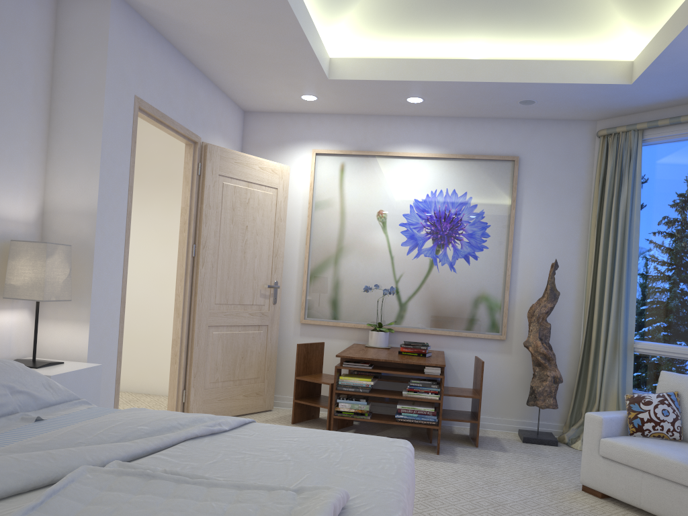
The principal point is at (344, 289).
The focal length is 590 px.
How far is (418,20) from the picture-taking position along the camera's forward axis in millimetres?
3935

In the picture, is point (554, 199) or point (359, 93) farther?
point (554, 199)

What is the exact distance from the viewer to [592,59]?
3999mm

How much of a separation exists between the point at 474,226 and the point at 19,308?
130 inches

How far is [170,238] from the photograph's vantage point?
520cm

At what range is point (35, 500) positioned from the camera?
127 centimetres

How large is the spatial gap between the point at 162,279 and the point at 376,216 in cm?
196

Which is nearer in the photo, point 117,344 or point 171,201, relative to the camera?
point 117,344

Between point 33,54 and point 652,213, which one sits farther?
point 652,213

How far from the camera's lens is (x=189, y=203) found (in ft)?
13.7

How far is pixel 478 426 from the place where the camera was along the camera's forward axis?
420cm

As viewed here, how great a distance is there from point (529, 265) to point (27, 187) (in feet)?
11.6

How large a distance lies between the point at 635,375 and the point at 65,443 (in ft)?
12.8

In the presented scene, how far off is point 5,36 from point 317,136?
8.65 ft

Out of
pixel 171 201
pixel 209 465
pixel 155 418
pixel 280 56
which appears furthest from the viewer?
pixel 171 201

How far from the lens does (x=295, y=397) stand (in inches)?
177

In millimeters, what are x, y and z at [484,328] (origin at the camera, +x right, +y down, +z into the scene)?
(1131, 313, 4780)

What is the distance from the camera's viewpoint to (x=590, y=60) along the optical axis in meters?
4.00

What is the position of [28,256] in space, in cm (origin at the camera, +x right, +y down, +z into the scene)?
(-145, -15, 273)

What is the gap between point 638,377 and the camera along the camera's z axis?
4.32 meters

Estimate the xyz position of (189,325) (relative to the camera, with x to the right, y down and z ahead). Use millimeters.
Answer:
(-1103, 254, 4254)

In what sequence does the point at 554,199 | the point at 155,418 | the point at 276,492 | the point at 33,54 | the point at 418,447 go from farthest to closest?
1. the point at 554,199
2. the point at 418,447
3. the point at 33,54
4. the point at 155,418
5. the point at 276,492

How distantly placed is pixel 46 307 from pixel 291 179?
2469mm
